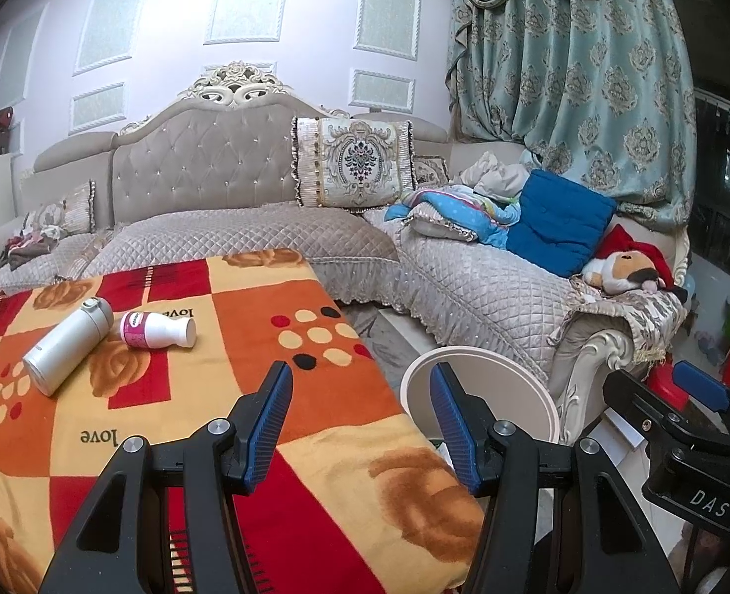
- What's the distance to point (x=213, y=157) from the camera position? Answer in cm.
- Point (x=213, y=157) sits about 137 centimetres away.
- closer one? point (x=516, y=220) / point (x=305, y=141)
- Point (x=516, y=220), by the look of it.
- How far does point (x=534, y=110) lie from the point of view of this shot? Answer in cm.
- I'd say 133 centimetres.
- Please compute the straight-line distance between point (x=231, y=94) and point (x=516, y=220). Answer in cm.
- Looks like 171 centimetres.
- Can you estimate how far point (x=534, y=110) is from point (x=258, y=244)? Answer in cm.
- Roughly 167 centimetres.
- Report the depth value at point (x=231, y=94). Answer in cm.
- It's roughly 140 centimetres from the lens.
